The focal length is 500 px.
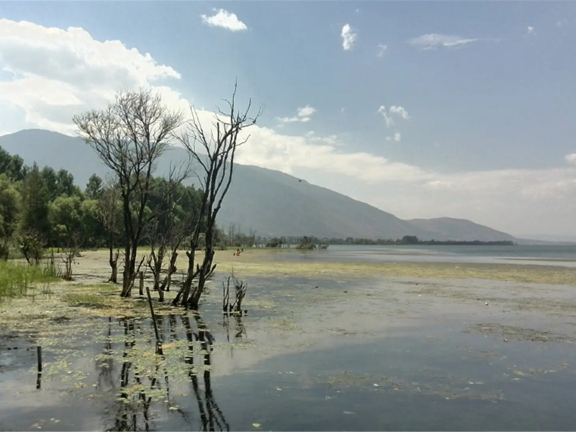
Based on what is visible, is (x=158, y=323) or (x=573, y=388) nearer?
(x=573, y=388)

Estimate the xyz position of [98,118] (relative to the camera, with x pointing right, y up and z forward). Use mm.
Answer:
(-10041, 5158, 25831)

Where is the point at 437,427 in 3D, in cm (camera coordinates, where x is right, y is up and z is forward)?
(228, -324, 790)

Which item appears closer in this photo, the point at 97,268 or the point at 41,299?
the point at 41,299

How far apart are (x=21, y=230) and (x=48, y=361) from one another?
51583 millimetres

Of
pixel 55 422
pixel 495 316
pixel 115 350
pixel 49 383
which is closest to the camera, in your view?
pixel 55 422

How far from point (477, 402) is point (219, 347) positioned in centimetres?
618

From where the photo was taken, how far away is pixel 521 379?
10821mm

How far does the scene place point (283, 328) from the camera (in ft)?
51.0

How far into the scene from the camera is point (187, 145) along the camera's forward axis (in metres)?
21.5

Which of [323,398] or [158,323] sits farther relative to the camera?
[158,323]

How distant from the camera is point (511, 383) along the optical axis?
10464mm

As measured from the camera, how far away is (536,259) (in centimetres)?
7568

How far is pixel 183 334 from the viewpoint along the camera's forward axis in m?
14.0

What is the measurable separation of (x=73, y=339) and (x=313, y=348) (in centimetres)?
621

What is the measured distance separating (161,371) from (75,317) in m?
7.42

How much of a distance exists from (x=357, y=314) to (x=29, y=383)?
12370 mm

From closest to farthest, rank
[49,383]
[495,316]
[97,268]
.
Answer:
[49,383] < [495,316] < [97,268]

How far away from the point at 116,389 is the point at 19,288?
15.6 m

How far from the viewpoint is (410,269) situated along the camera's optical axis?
4627cm

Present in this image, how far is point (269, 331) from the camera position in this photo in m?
15.1

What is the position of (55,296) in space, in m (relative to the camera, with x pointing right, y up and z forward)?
(-9.85, -3.41, 20.52)

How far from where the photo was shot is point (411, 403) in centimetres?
902
